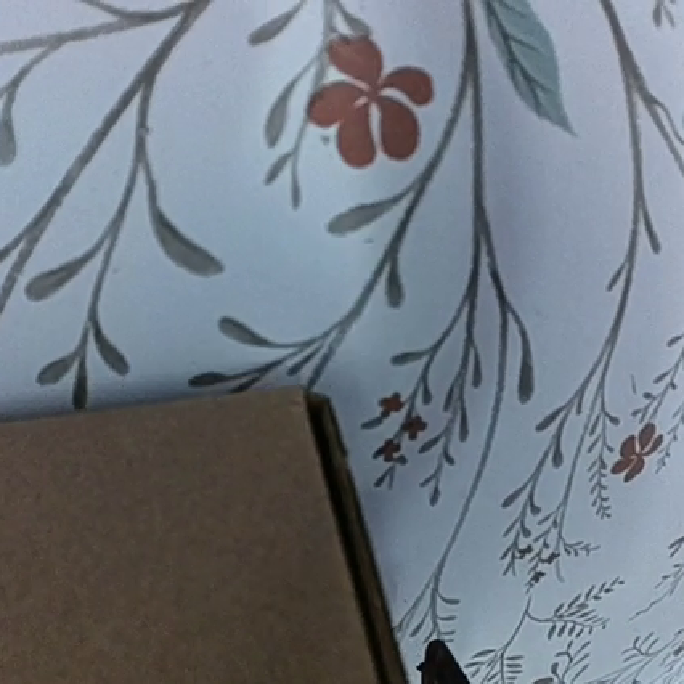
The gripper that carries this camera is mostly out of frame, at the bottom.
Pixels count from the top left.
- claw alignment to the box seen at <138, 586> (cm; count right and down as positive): -2.5, -4.5
